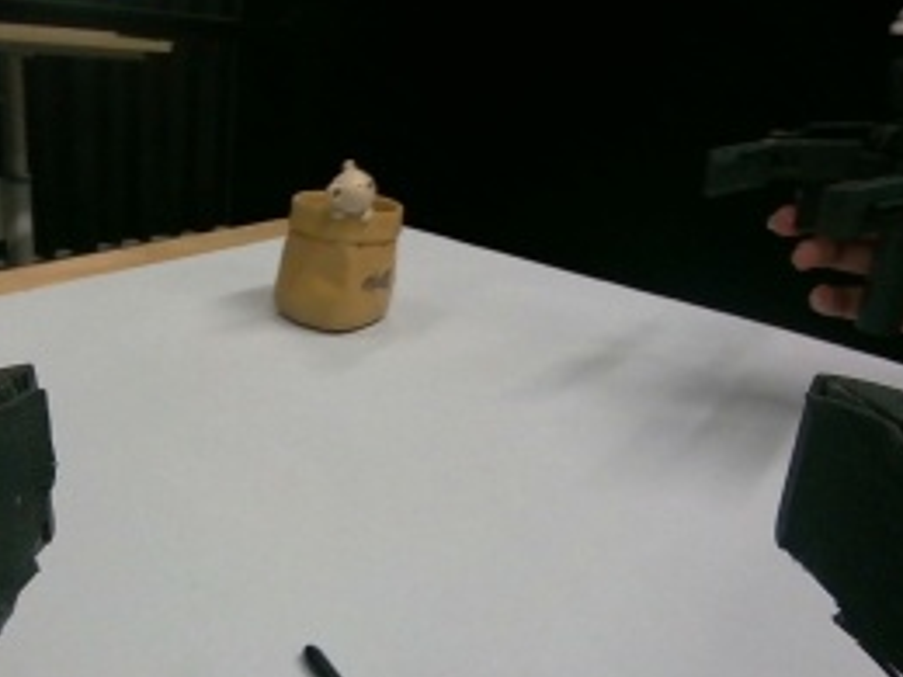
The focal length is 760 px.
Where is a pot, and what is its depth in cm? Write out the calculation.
Position in the image: (342, 269)
Opposite edges: (327, 331), (343, 218)
Apparent size = √((343 − 327)² + (331 − 218)²) = 114 px
Physical size ≈ 7.3 cm
Distance from the camera = focal length × physical size ÷ apparent size = 760 × 7.3 ÷ 114 = 48.7 cm
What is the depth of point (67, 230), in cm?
264.5
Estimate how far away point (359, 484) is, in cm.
33.1
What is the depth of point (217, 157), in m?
2.982
